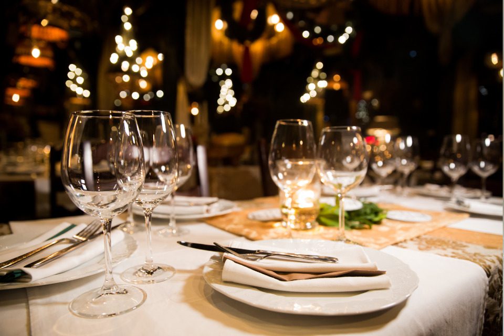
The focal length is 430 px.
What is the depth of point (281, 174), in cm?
77.8
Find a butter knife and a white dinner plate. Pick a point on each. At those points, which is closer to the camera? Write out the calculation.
Butter knife: pixel (262, 252), depth ~ 57.4 cm
White dinner plate: pixel (321, 299), depth ~ 47.6 cm
Comparison: 47.6 < 57.4
Closer: white dinner plate
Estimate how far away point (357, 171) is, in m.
0.76
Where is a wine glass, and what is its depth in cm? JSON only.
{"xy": [104, 192], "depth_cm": 51.4}
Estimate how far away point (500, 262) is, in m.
0.67
